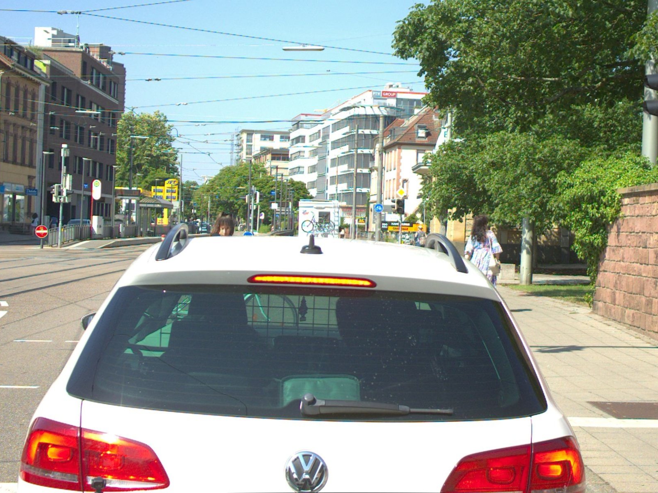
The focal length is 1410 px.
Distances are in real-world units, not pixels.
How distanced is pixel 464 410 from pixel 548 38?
23.7 meters

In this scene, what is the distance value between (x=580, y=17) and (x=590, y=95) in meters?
9.73

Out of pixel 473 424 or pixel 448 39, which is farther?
pixel 448 39

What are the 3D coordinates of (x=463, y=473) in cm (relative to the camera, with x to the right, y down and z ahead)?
(35, 59, 365)

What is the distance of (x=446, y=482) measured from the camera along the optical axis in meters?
3.60

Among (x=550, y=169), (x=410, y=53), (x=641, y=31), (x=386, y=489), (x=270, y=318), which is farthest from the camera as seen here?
(x=550, y=169)

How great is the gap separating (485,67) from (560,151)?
35.9 ft

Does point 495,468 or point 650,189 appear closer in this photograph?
point 495,468

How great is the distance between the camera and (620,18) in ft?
84.2

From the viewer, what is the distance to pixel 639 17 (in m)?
25.9

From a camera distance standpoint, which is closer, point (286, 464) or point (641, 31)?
point (286, 464)

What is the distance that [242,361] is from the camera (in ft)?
12.4

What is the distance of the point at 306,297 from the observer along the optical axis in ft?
12.9

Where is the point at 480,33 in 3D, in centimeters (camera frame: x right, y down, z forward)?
(282, -391, 2607)

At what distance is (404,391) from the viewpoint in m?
3.67

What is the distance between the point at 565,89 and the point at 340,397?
26.0 metres

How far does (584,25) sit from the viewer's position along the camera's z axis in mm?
28085

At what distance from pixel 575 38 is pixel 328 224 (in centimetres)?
5071

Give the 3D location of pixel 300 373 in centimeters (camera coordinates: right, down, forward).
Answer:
(-8, 35, 386)

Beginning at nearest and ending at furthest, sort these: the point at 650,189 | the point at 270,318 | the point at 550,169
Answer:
the point at 270,318, the point at 650,189, the point at 550,169

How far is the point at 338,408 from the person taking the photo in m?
3.79

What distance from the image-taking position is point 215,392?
12.6ft

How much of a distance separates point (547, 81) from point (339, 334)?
2580cm
